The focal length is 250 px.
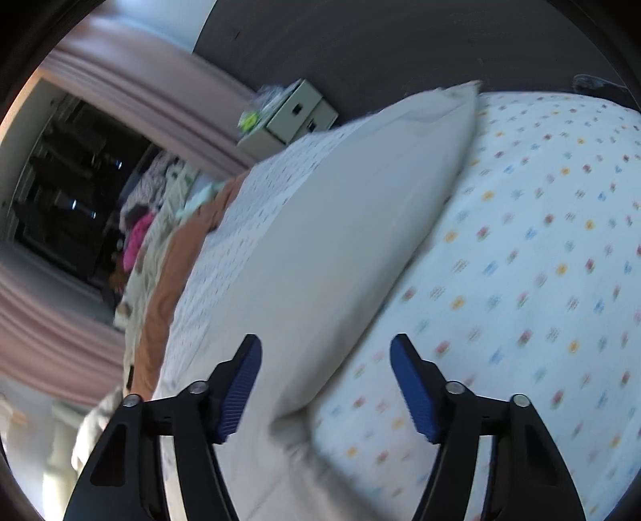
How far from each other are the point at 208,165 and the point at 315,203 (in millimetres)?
1266

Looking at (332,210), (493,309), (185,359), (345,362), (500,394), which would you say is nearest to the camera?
(500,394)

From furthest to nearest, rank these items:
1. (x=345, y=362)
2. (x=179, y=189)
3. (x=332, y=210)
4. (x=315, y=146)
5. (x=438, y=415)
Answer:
(x=179, y=189) → (x=315, y=146) → (x=332, y=210) → (x=345, y=362) → (x=438, y=415)

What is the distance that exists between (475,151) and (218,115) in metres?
1.513

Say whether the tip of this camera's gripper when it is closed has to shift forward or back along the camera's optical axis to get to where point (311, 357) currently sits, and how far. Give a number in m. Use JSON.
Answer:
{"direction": "forward", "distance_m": 0.049}

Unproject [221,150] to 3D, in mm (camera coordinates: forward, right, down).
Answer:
(1242, -607, -747)

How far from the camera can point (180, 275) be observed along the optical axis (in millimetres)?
591

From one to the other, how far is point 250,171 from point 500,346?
69.8 centimetres

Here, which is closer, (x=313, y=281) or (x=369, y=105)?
(x=313, y=281)

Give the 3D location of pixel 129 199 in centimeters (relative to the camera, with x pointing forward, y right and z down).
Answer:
(121.5, -130.1, -51.2)

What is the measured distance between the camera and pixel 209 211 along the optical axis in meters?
0.682

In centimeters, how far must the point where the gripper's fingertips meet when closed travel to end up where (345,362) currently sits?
5.7

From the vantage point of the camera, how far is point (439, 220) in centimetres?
17.0

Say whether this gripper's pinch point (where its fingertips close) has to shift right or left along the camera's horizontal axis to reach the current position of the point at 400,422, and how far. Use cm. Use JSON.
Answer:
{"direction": "right", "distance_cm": 4.6}

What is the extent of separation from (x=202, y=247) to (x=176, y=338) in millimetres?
249

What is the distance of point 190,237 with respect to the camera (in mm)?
624

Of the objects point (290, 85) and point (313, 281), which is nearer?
point (313, 281)

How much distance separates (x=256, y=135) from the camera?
43.30 inches

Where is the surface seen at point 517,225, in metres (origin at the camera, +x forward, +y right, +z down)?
(0.127, 0.131, -0.034)

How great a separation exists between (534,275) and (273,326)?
0.797 feet

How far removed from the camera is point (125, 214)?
121.3 centimetres

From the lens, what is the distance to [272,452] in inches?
7.12

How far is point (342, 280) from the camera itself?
8.13 inches

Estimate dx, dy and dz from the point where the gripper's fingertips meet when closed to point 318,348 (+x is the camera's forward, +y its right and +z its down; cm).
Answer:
(4.9, -0.5, 1.8)

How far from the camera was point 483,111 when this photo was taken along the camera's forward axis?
0.171m

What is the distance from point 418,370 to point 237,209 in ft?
1.833
